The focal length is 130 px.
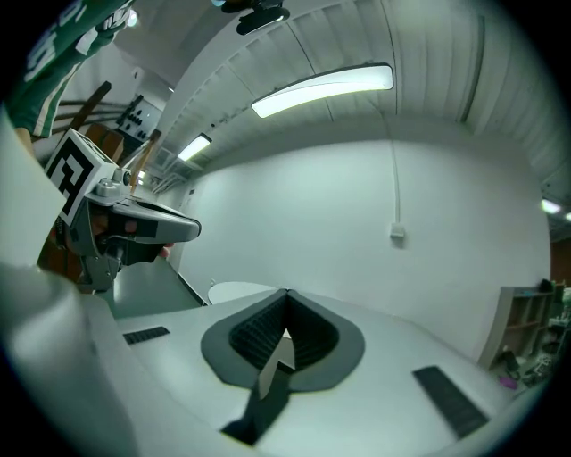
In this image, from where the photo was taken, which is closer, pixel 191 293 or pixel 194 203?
pixel 191 293

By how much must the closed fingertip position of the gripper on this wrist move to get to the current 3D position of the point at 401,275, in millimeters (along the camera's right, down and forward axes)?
(720, 244, 576)

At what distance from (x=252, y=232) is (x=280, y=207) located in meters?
0.378

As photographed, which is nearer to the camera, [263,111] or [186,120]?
[263,111]

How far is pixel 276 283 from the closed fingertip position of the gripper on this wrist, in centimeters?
102.6

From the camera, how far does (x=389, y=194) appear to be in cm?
83.3

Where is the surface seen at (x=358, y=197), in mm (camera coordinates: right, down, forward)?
(527, -231, 938)

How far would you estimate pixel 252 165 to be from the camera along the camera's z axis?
1.620m

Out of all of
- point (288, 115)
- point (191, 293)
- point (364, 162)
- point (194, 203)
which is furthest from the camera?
point (194, 203)

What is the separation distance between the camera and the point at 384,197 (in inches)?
33.18

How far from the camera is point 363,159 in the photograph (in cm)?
98.7

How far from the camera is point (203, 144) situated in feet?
4.445

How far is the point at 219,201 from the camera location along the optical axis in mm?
1748

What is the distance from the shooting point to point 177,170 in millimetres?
2343

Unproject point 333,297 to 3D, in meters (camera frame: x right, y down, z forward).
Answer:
(0.308, 0.475, 0.840)

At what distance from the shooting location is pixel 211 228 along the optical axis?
1.666 meters

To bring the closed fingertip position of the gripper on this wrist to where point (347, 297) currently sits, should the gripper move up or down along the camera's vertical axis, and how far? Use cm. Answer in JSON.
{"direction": "down", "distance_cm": 40.9}

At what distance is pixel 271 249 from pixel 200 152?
7.143 ft

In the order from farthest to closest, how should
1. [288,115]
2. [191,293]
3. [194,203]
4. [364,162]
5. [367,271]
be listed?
[194,203]
[191,293]
[288,115]
[364,162]
[367,271]

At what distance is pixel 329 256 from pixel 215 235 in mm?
1381

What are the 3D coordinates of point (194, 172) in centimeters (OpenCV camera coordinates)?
(-213.5, -126.3, 257.4)

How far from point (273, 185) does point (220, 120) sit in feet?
3.714

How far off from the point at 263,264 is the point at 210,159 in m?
2.217

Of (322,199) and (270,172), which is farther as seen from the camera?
(270,172)

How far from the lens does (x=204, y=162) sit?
2225 millimetres

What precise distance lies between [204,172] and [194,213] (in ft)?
2.928

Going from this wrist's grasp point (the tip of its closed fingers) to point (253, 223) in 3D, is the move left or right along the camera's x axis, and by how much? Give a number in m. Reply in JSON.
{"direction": "left", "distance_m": 0.339}
